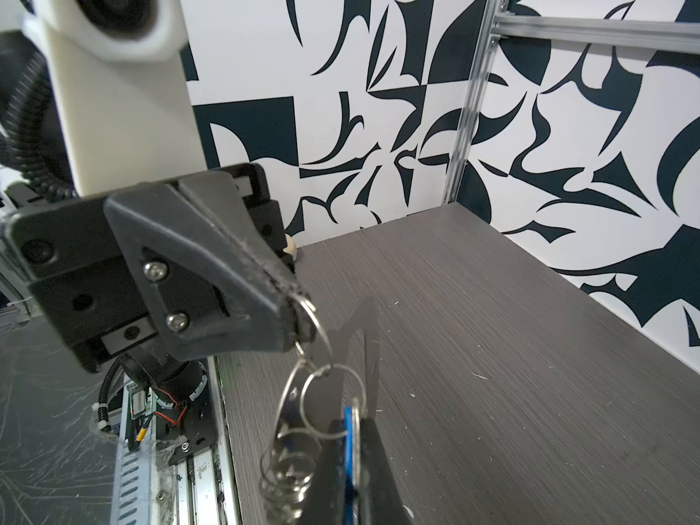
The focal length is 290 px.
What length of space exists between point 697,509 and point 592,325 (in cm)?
26.4

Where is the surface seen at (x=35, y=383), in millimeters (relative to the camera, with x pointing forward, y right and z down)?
(439, -472, 171)

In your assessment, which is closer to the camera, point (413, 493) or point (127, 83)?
point (127, 83)

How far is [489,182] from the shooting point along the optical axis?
2.635 ft

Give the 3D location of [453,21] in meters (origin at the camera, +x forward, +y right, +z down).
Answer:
(0.647, 0.226, -0.495)

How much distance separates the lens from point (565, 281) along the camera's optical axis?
2.098 ft

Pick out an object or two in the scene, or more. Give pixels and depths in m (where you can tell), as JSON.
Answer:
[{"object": "blue key", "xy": [347, 447], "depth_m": 0.078}, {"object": "keyring", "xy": [303, 405]}, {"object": "counter", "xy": [496, 364], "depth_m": 0.484}]

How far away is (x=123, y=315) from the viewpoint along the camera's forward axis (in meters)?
0.112

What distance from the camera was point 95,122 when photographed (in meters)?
0.101

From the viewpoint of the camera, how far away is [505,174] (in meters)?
0.754

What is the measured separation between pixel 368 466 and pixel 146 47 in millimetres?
139

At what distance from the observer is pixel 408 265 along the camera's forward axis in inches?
26.14

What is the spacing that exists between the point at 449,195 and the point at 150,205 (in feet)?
3.031

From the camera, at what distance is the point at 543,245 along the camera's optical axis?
70.5 cm

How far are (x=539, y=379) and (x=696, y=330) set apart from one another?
299 mm

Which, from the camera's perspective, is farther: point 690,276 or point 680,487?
point 690,276

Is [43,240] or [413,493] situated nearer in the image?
[43,240]

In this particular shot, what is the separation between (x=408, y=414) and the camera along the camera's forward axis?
420 mm
